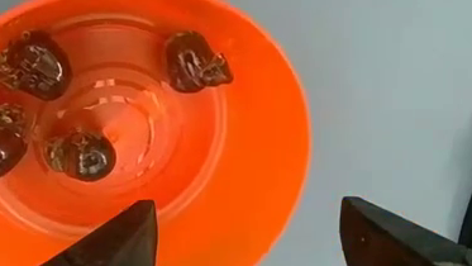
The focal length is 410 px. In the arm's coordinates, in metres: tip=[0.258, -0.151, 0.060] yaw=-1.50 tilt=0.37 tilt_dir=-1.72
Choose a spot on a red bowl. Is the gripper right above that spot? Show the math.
Red bowl: at (137, 152)
Where the gripper would land: (178, 135)
Error right in the image ≈ -0.016 m
Error up in the image ≈ -0.005 m
Image right, in the arm's axes = (cos(yaw), sin(yaw)) = (cos(-1.50), sin(-1.50)) = (0.071, -0.997)
Image up, in the arm's axes = (-sin(yaw), cos(yaw)) = (0.997, 0.071)
Move = error right · image right + error up · image up = -0.016 · (0.071, -0.997) + (-0.005) · (0.997, 0.071) = (-0.006, 0.016) m
Target = tip + move = (0.258, -0.151) + (-0.006, 0.016) = (0.252, -0.135) m
Length of the move = √((-0.006)² + 0.016²) = 0.017 m
Lined up (within 0.02 m)? 0.017 < 0.02, so yes
